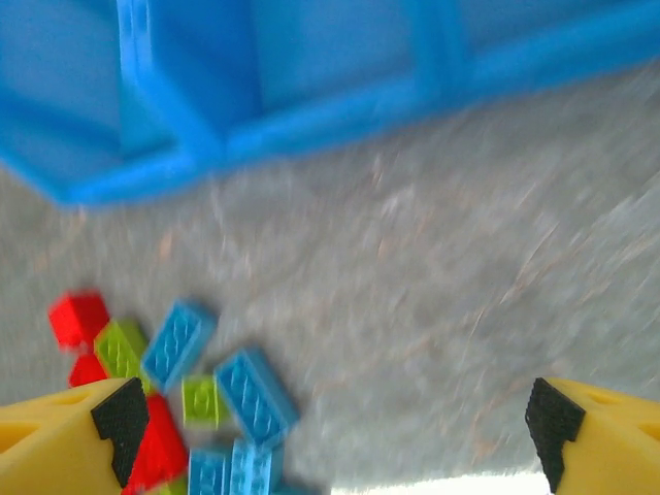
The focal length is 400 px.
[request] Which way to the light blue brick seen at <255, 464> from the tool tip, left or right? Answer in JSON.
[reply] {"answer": "left"}
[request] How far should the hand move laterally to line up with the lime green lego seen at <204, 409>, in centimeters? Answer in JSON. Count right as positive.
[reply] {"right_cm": -10}
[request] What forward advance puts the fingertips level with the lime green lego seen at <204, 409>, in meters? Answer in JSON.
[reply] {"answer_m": 0.15}
